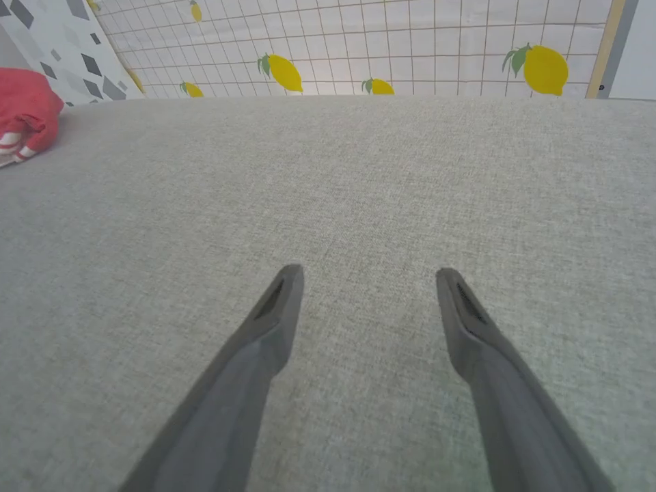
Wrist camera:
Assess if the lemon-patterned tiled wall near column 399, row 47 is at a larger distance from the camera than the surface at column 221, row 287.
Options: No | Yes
Yes
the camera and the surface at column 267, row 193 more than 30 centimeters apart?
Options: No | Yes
No
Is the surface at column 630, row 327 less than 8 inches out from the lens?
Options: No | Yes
Yes
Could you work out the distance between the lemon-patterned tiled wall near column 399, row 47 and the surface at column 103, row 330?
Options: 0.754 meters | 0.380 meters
0.754 meters
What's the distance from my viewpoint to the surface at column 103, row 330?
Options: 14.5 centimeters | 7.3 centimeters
14.5 centimeters
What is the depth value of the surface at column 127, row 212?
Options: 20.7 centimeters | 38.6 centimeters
20.7 centimeters
